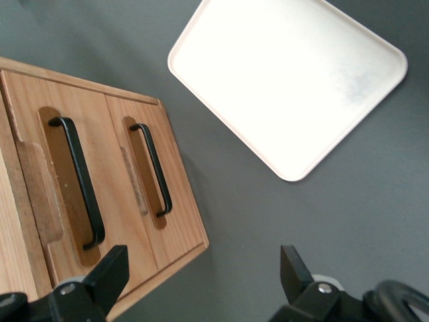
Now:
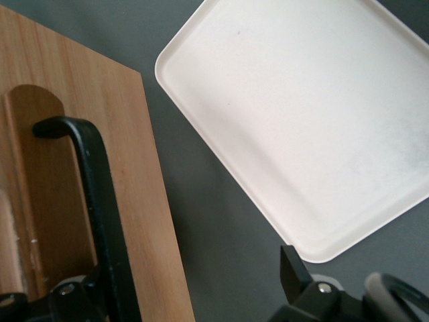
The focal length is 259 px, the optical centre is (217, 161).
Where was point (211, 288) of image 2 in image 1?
[226, 216]
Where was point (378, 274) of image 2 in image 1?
[339, 181]
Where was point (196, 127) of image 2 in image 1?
[202, 99]
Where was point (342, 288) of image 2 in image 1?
[317, 196]
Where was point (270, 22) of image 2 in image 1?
[244, 17]
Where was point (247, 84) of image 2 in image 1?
[234, 63]
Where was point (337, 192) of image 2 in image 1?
[304, 128]
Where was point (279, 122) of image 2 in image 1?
[259, 86]
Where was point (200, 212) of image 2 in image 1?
[211, 161]
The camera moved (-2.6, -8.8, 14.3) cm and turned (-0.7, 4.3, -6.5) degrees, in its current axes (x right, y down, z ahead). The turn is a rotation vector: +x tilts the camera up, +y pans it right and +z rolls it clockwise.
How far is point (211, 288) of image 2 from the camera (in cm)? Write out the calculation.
Match in image 1: (226, 216)
Lens distortion: small
With the camera's turn undone = (226, 216) rotated by (0.7, -4.3, 6.5) degrees = (200, 212)
Shift in y = 212 - 288 = -76 px
Pixels from centre = 212 - 161 = 51 px
Depth = (focal length * move down - pixels from centre * move ahead) / shift = (259 * (-8.8) - 51 * 14.3) / (-76) = (-2279.2 - 729.3) / (-76) = -3008.5 / (-76) = 39.6 cm
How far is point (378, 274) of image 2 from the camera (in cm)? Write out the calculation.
Match in image 1: (339, 181)
Lens distortion: small
With the camera's turn undone = (339, 181) rotated by (0.7, -4.3, 6.5) degrees = (313, 189)
Shift in y = 189 - 274 = -85 px
Pixels from centre = 189 - 161 = 28 px
Depth = (focal length * move down - pixels from centre * move ahead) / shift = (259 * (-8.8) - 28 * 14.3) / (-85) = (-2279.2 - 400.4) / (-85) = -2679.6 / (-85) = 31.5 cm
